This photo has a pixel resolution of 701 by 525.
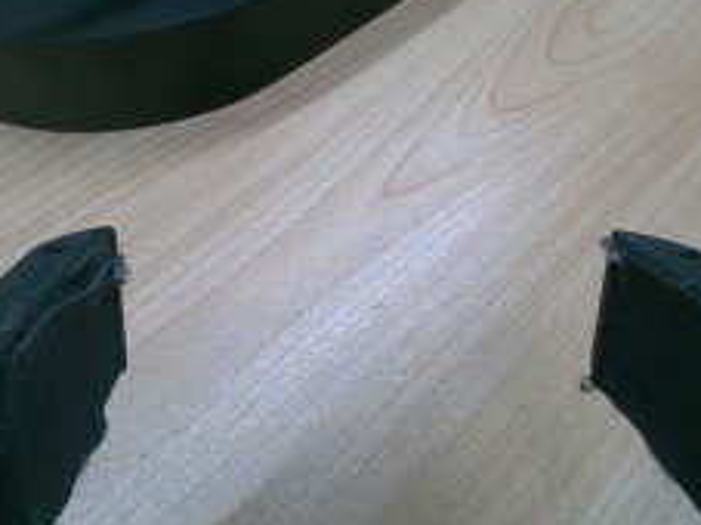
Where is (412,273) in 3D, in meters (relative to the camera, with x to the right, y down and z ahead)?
(0.014, 0.002, 0.157)

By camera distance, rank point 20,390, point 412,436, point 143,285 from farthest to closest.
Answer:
point 143,285 → point 412,436 → point 20,390

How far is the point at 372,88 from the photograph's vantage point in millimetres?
198

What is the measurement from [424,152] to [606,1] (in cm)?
9.7

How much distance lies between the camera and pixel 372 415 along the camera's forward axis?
13.6 centimetres

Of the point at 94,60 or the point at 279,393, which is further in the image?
the point at 94,60

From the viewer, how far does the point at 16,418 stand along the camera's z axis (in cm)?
6.7

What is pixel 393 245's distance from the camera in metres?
0.162

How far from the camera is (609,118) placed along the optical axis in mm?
190

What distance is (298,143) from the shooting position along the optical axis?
0.600 ft

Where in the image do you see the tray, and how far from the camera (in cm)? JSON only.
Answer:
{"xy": [106, 78], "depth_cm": 17.1}

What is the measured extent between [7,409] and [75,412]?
0.017 m

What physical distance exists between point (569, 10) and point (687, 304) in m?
0.170

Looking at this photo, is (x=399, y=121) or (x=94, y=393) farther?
(x=399, y=121)

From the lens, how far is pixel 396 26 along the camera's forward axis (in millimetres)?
216

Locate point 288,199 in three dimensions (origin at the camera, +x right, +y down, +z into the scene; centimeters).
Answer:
(-1.6, -1.6, 17.1)

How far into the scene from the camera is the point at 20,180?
173 mm

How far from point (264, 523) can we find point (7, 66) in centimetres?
13.2
